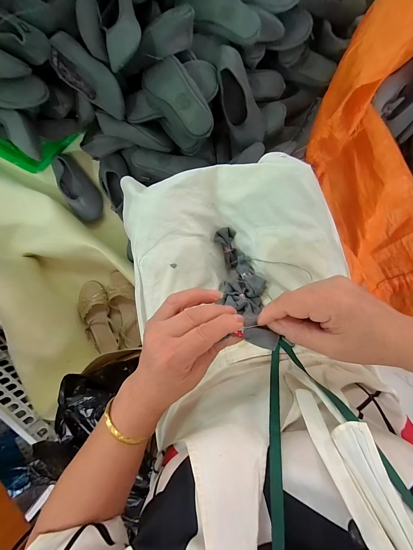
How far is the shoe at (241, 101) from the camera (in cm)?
69.2
